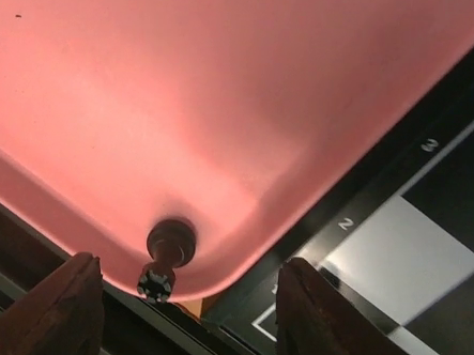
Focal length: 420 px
Left or right of the claw is the pink tray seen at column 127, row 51?
(A) left
(B) right
Answer: (A) left
Along the approach direction, how far must the gripper still advance to reach the pink tray?
(A) 2.3 inches
(B) 1.5 inches
(C) 3.6 inches
Answer: (A) 2.3 inches
how much up/down does the arm need to go, in the gripper frame, to face the pink tray straight on
(A) up: 1.4 inches
(B) down: 1.4 inches
Answer: (A) up: 1.4 inches
